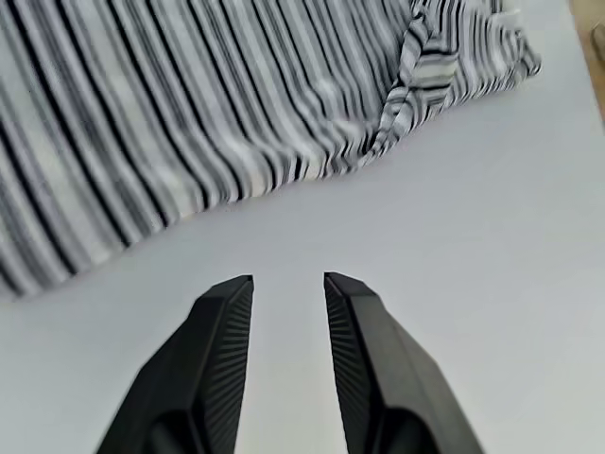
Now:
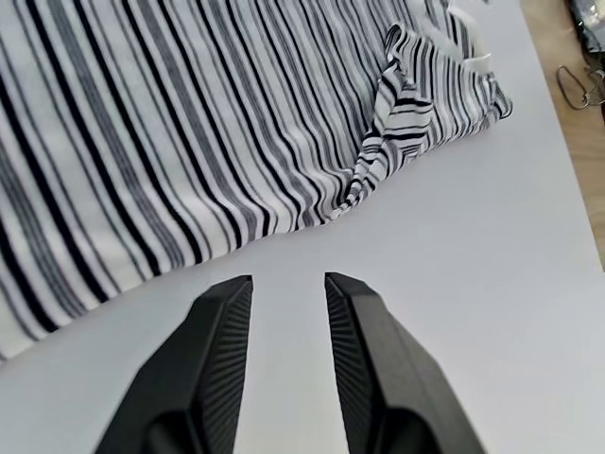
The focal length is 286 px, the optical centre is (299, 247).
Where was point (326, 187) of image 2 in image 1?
[353, 136]
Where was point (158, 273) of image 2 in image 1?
[207, 206]
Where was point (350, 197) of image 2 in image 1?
[375, 146]
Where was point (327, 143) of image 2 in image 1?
[354, 94]
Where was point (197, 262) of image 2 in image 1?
[239, 198]
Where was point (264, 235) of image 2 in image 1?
[296, 178]
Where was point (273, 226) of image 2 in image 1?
[304, 170]
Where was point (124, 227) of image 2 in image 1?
[180, 163]
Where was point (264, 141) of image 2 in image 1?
[294, 92]
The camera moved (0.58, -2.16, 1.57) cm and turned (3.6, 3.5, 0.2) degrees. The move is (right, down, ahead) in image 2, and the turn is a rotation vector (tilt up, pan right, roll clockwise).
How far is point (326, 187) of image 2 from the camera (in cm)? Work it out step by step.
In image 1: (353, 136)
Lens distortion: small
With the camera's turn undone = (353, 136) rotated by (-3.6, -3.5, -0.2) degrees = (334, 157)
Disparity in y = 157 - 187 = -30 px
Pixels from centre = 157 - 247 = -90 px
Depth = (focal length * move down - pixels from centre * move ahead) / disparity = (286 * (-2.16) - (-90) * 1.57) / (-30) = (-617.76 - (-141.3)) / (-30) = -476.46 / (-30) = 15.9 cm
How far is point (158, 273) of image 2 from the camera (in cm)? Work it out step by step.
In image 1: (207, 206)
Lens distortion: small
With the camera's turn undone = (207, 206) rotated by (-3.6, -3.5, -0.2) degrees = (188, 224)
Disparity in y = 224 - 273 = -49 px
Pixels from centre = 224 - 247 = -23 px
Depth = (focal length * move down - pixels from centre * move ahead) / disparity = (286 * (-2.16) - (-23) * 1.57) / (-49) = (-617.76 - (-36.11)) / (-49) = -581.65 / (-49) = 11.9 cm
